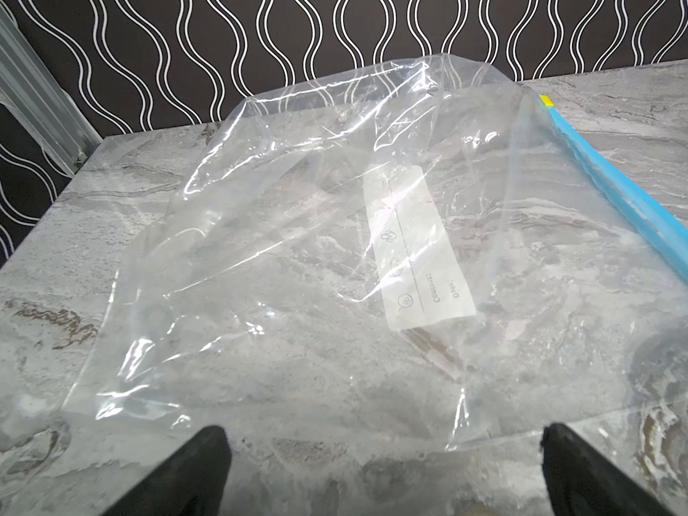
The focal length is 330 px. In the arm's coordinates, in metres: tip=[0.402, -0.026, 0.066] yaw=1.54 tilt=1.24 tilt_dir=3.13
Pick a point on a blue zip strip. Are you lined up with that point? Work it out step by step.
Blue zip strip: pixel (656, 224)
Spot straight below the gripper: (397, 491)
Offset right in the image ≈ 0.175 m
Offset up in the image ≈ 0.135 m
Image right, in the arm's axes = (cos(yaw), sin(yaw)) = (cos(1.54), sin(1.54)) = (0.031, 1.000)
Image up, in the arm's axes = (-sin(yaw), cos(yaw)) = (-1.000, 0.031)
Move = offset right · image right + offset up · image up = 0.175 · (0.031, 1.000) + 0.135 · (-1.000, 0.031) = (-0.130, 0.179) m
New position = tip + move = (0.402, -0.026) + (-0.130, 0.179) = (0.272, 0.153) m
Distance to move = √((-0.130)² + 0.179²) = 0.221 m
Lined up (within 0.02 m)? 0.221 ≥ 0.02, so no
